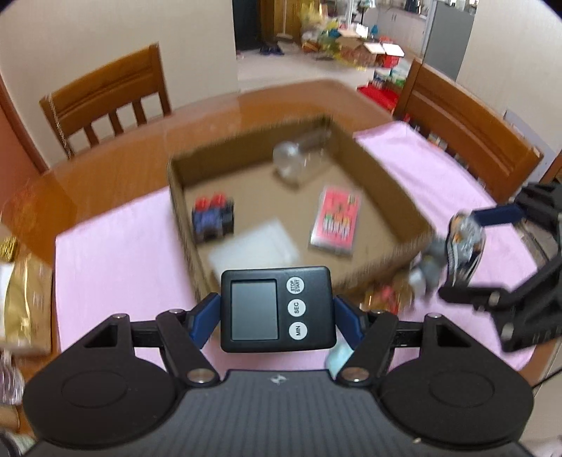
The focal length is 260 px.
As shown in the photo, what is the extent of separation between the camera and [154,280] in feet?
0.979

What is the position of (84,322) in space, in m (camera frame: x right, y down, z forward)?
(-0.253, 0.112, 0.261)

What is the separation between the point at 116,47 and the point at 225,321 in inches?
78.88

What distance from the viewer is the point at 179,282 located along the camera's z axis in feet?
0.980

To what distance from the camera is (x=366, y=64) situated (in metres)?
2.572

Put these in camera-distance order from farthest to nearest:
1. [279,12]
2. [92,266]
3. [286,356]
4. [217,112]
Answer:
1. [279,12]
2. [217,112]
3. [92,266]
4. [286,356]

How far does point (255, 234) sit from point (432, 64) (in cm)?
231.8

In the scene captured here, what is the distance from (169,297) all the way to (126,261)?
88 millimetres

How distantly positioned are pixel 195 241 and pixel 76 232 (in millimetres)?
236

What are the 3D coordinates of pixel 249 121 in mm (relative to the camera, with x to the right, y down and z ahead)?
(-56, -230, 487)

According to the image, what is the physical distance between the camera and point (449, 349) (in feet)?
0.207

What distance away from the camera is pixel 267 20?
2.744m

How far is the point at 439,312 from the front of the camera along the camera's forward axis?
27.6cm

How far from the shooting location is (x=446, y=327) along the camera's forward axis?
0.079m

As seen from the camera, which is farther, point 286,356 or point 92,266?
point 92,266

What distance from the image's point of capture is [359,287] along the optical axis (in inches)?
9.94

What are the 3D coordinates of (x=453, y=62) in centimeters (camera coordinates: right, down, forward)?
(139.7, -138.4, 137.6)

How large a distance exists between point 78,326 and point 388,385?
0.364m

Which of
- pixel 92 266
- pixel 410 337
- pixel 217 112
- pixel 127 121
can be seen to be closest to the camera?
pixel 410 337

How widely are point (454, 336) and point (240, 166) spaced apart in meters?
0.365

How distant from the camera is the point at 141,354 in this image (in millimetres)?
248

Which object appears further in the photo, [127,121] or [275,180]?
[127,121]

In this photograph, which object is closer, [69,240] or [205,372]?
[205,372]
